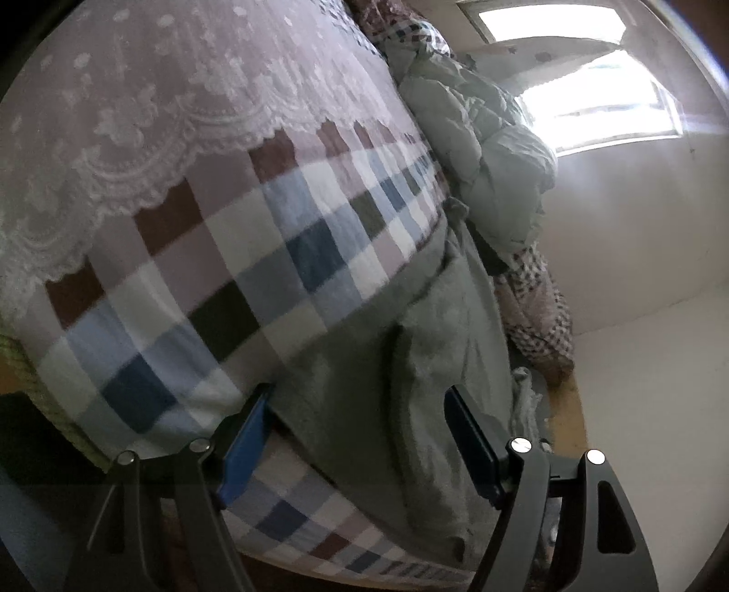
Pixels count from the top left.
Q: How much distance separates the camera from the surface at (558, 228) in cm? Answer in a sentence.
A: Relative to the camera, the surface at (558, 228) sits at a depth of 118.3 centimeters.
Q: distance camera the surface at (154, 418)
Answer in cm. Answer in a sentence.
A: The surface at (154, 418) has a depth from the camera of 7.9 centimeters.
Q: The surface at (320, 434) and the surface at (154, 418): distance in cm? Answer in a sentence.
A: The real-world distance between the surface at (320, 434) and the surface at (154, 418) is approximately 7.3 centimeters.
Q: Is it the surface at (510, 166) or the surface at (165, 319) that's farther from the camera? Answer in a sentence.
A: In this photo, of the surface at (510, 166) and the surface at (165, 319), the more distant one is the surface at (510, 166).
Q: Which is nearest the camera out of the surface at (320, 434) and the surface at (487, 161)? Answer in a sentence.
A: Out of the surface at (320, 434) and the surface at (487, 161), closest to the camera is the surface at (320, 434).
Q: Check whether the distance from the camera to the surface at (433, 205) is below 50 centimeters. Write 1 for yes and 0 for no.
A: 1
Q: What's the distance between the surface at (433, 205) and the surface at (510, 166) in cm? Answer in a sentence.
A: Going straight from the surface at (433, 205) to the surface at (510, 166) covers 44.1 centimeters.
